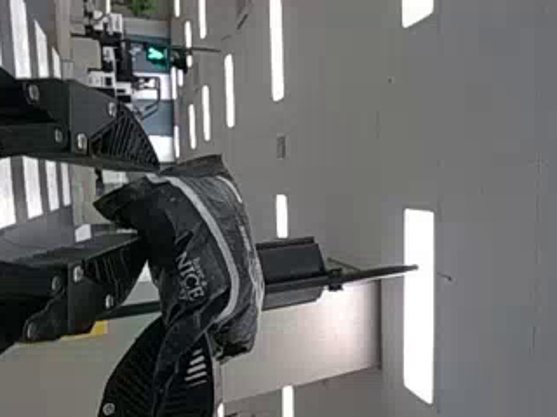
Input: Point (228, 143) farther than point (369, 103) by?
Output: 3.89 m
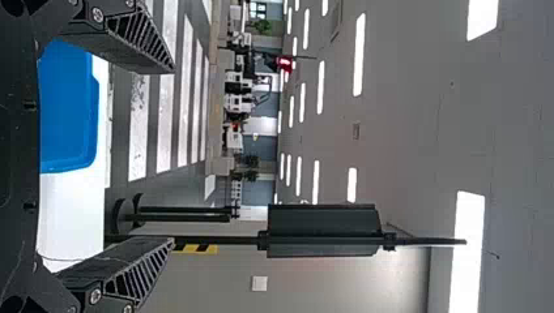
Input: Point (454, 215) farther than point (540, 58) by?
Output: 0.61 m
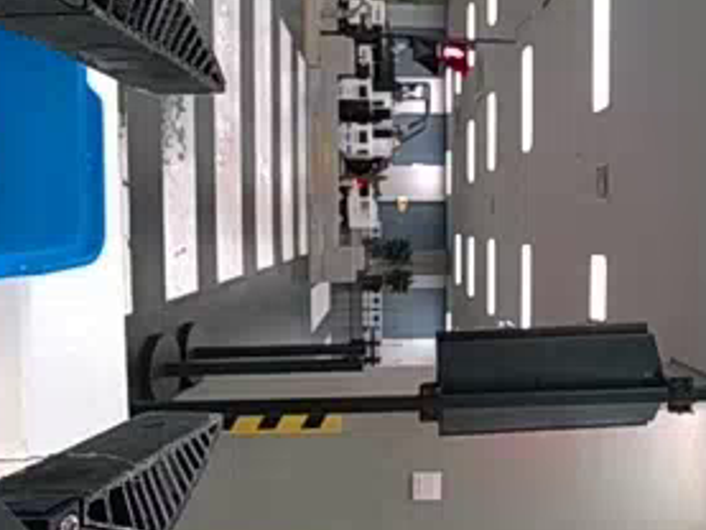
Input: Point (279, 304) farther than point (536, 347) by?
Output: 3.15 m
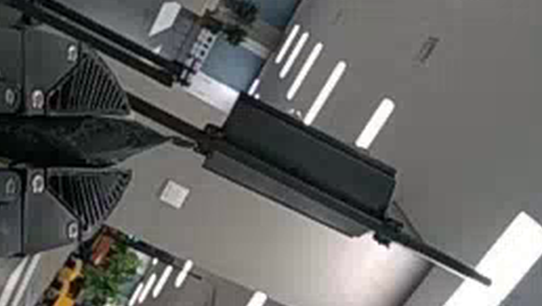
Input: Point (480, 13) farther than point (490, 195) by?
Output: 1.02 m
